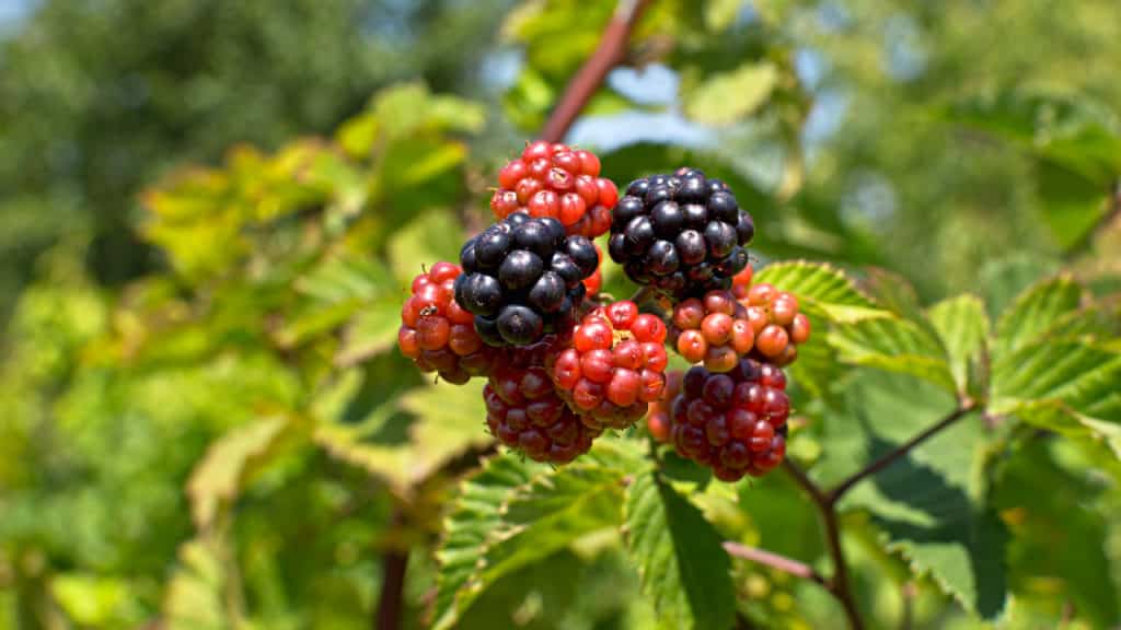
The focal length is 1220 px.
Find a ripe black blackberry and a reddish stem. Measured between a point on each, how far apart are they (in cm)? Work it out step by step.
Ripe black blackberry: at (681, 233), depth ≈ 15.2 cm
Reddish stem: at (774, 561), depth ≈ 20.2 cm
Difference in the image plane ≈ 5.5 cm
Depth difference = 20.2 - 15.2 = 5.0 cm
Total distance = sqrt(difference in the image plane^2 + depth difference^2) = sqrt(5.5^2 + 5.0^2) = 7.4 cm
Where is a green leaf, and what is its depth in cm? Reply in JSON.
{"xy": [922, 485], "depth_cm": 20.9}
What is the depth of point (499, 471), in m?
0.195
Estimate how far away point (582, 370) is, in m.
0.145
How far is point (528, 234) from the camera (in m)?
0.150
